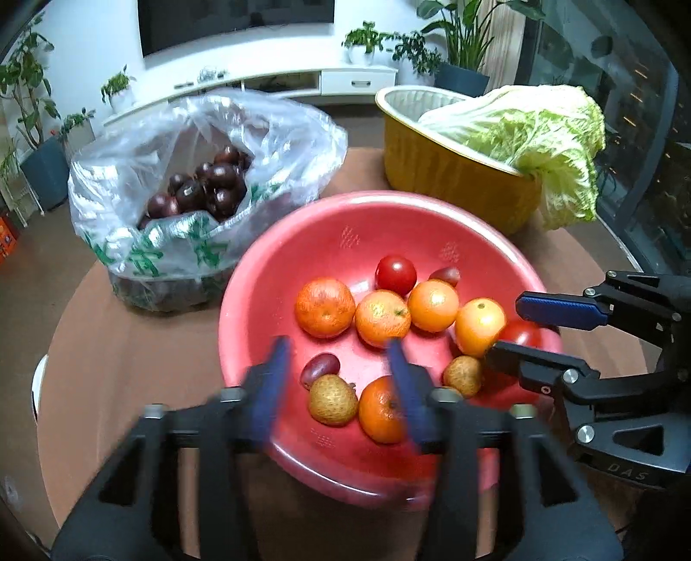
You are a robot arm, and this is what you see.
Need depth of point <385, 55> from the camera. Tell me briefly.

It's about 1434 mm away.

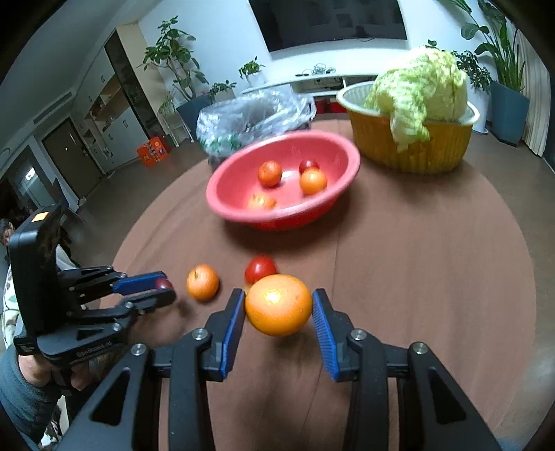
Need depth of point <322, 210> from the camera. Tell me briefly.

It's about 227 mm away.

